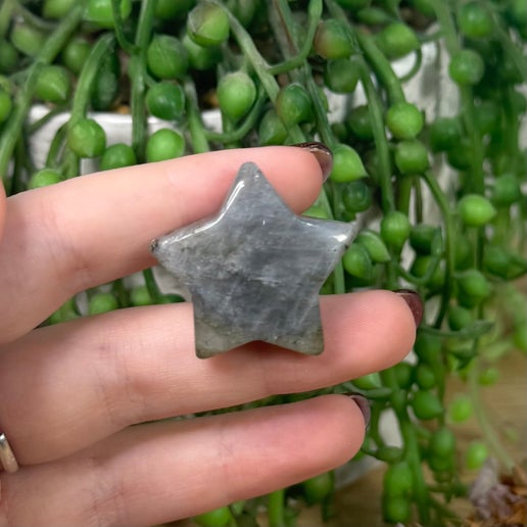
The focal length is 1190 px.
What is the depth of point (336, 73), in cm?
21.4
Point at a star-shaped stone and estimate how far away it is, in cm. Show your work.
Location: (255, 269)
Opposite edges: (241, 166), (270, 342)
Size in the image = √((270 - 241)² + (342 - 166)²) = 178 px
Real size ≈ 2.9 cm
Distance = focal length · real size / size in the image = 1190 · 2.9 / 178 = 19.4 cm
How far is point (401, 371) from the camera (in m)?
0.234
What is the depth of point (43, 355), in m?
0.220
